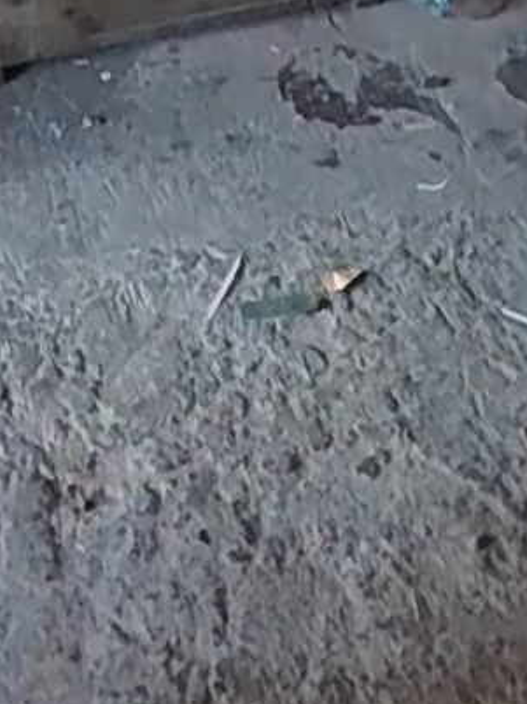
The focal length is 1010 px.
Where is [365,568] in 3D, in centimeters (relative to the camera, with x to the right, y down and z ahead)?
(6.3, 13.4, 64.3)

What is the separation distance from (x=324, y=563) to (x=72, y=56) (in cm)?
49.9

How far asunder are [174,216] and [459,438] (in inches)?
10.86

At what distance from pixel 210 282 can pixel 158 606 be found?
253 millimetres

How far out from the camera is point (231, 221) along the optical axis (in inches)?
31.21

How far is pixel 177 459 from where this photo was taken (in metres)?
0.668

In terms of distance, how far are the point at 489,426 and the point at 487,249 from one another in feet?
0.557

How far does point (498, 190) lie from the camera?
859mm

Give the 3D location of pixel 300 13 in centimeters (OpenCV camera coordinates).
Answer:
(3.6, -33.0, 96.0)

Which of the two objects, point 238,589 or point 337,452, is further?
point 337,452

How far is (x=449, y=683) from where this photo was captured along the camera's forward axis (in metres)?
0.599

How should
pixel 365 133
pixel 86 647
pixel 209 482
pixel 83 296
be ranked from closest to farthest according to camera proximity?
pixel 86 647, pixel 209 482, pixel 83 296, pixel 365 133

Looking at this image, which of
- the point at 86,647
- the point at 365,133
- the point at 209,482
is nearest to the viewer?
the point at 86,647

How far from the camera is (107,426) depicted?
2.213ft

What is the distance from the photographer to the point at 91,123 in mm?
838

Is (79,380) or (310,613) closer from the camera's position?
(310,613)

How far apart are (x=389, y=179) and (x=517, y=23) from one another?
0.299 m

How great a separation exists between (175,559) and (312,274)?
9.98 inches

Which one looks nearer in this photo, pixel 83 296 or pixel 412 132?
pixel 83 296

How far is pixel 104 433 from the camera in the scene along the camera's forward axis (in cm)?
67.1

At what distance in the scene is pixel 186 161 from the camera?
828mm

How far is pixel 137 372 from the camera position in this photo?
706 mm

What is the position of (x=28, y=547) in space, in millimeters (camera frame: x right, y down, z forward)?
(-141, 117, 615)
